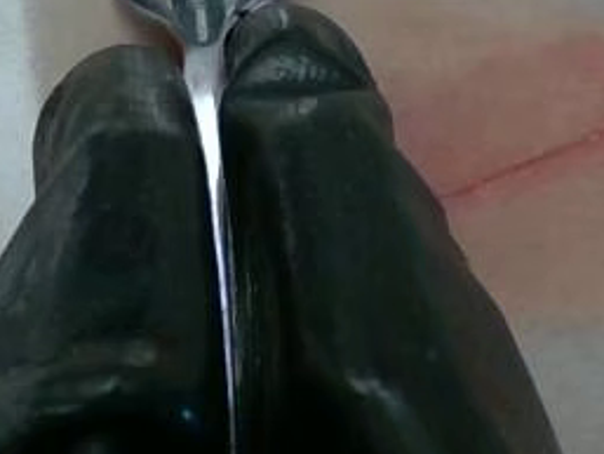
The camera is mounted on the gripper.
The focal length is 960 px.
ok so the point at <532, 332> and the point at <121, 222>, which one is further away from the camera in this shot The point at <532, 332>.
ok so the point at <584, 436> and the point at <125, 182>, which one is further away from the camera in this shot The point at <584, 436>.
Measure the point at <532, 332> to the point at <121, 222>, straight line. 55 mm.
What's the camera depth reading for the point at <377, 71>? 115 mm.
